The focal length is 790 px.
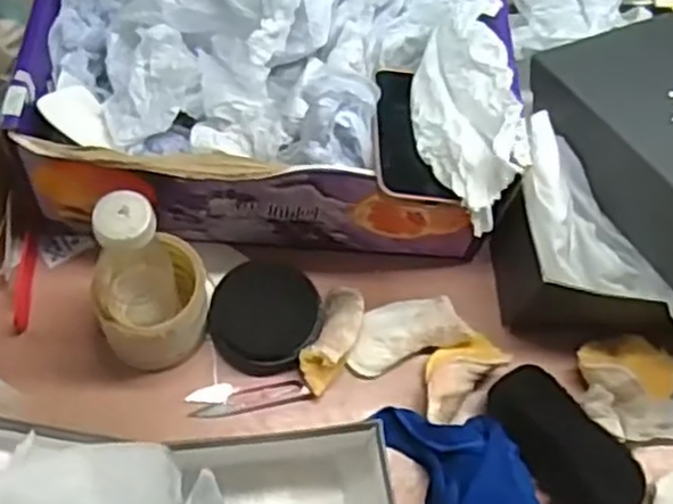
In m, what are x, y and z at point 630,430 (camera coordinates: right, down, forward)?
(0.230, 0.140, 0.654)

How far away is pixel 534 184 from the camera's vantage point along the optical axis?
652mm

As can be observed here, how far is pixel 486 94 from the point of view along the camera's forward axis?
23.35 inches

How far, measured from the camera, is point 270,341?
0.68 m

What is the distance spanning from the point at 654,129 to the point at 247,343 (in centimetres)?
36.8

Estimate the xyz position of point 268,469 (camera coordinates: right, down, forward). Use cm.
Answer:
(-5.3, 16.7, 61.6)

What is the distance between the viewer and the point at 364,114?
608 mm

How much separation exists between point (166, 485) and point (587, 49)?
0.51m

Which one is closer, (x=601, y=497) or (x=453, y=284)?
(x=601, y=497)

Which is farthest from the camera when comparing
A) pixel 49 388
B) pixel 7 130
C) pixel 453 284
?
pixel 453 284

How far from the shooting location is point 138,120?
63.2cm

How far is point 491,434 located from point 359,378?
0.376ft

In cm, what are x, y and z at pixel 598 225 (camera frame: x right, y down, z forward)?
(21.7, -2.2, 68.1)

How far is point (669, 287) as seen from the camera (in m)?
0.65

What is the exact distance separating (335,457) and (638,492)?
22.9cm

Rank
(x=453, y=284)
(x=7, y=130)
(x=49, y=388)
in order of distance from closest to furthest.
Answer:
(x=7, y=130)
(x=49, y=388)
(x=453, y=284)

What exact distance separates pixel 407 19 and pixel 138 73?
241 mm

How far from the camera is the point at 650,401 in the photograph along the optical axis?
25.80 inches

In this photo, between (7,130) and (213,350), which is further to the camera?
(213,350)

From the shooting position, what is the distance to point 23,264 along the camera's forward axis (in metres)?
0.67

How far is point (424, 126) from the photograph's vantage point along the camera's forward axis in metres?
0.60

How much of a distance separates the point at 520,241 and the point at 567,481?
18.9cm

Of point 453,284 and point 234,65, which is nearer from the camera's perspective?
point 234,65
